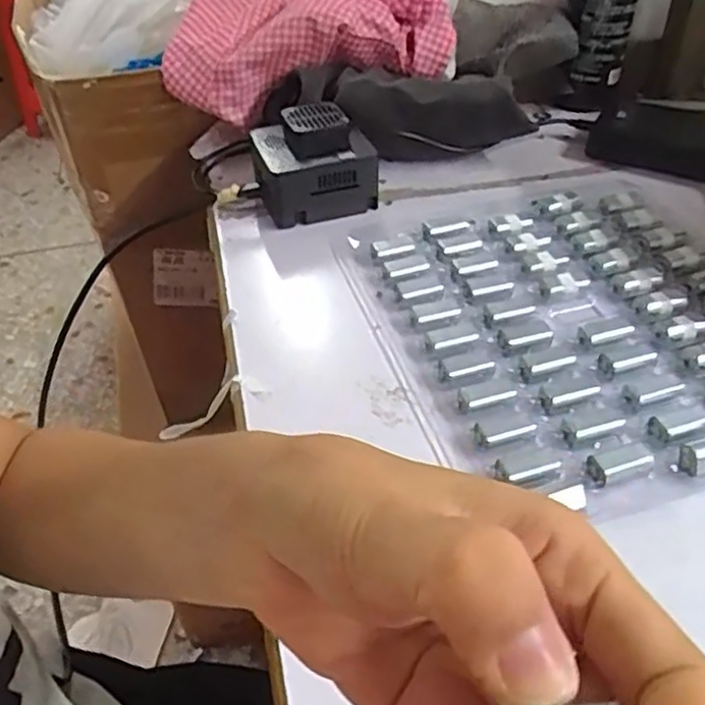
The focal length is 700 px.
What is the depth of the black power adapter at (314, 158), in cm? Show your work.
Edges: (255, 174), (376, 150)
Physical size ~ 8.9 cm
Size in pixels = sqrt((376 - 255)**2 + (174 - 150)**2) = 123 px
Depth = focal length * physical size / size in pixels = 700 * 8.9 / 123 = 50.7 cm
